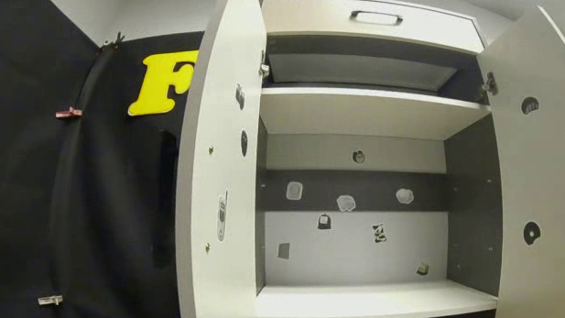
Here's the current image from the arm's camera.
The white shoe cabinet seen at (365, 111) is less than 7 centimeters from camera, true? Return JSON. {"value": false}
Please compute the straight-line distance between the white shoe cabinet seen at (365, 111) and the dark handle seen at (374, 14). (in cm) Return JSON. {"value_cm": 6.8}
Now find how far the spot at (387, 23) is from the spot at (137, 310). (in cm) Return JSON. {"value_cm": 29.6}
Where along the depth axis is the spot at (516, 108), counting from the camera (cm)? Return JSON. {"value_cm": 10.1}
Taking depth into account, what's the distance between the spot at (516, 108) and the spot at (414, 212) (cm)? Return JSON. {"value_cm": 12.0}
